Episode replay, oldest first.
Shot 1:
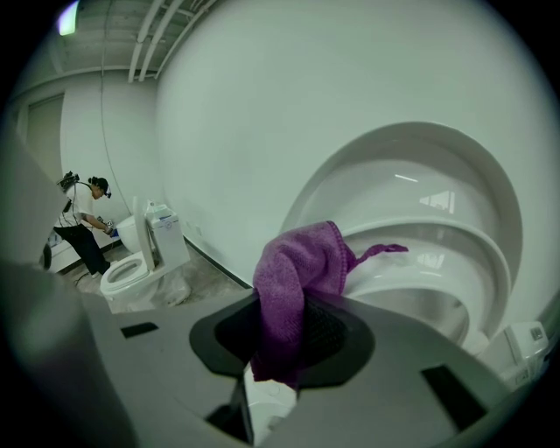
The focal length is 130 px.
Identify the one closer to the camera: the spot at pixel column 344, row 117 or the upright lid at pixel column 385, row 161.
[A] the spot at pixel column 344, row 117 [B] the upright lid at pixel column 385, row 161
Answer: B
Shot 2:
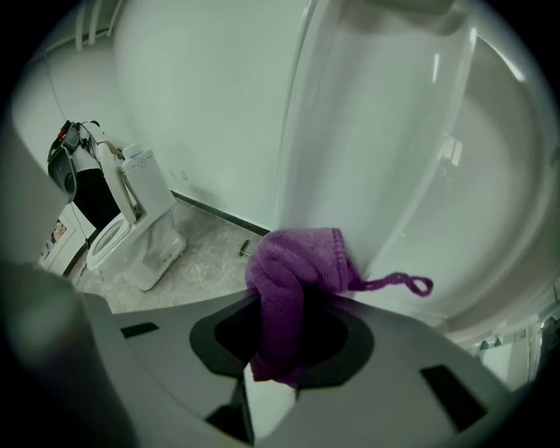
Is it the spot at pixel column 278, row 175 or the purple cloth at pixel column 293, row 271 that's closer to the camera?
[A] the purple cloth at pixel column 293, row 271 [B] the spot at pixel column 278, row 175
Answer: A
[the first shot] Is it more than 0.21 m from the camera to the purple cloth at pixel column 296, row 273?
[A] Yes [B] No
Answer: B
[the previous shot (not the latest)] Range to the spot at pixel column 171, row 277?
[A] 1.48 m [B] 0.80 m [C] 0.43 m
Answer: B
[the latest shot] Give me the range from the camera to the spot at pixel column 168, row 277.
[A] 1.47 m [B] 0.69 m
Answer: B
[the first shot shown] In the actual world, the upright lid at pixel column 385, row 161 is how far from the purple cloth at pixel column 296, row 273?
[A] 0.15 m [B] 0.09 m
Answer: A
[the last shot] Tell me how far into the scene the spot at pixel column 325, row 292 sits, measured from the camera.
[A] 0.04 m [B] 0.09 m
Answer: B
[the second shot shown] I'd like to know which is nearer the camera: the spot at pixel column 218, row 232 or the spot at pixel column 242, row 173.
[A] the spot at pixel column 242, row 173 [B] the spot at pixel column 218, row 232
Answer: A
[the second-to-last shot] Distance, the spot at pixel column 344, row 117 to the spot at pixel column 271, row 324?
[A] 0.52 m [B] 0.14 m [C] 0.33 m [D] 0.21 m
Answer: A
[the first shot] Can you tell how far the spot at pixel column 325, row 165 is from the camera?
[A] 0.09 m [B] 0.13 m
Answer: B
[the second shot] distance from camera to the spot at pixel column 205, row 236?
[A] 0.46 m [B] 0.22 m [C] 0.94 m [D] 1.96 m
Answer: C
